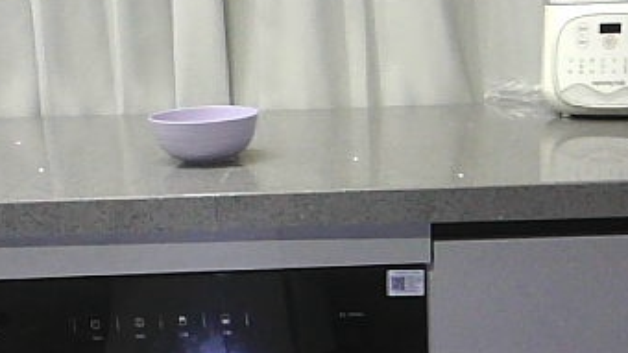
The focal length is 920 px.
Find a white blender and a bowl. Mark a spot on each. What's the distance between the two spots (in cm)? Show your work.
White blender: pixel (614, 24), depth ≈ 127.5 cm
Bowl: pixel (194, 135), depth ≈ 106.4 cm
Offset in the image plane ≈ 56.9 cm
Depth offset = 127.5 - 106.4 = 21.1 cm
Distance = √(offset in the image plane² + depth offset²) = √(56.9² + 21.1²) = 60.7 cm
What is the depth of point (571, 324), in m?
1.002
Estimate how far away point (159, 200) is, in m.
0.953
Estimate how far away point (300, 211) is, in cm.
95.6
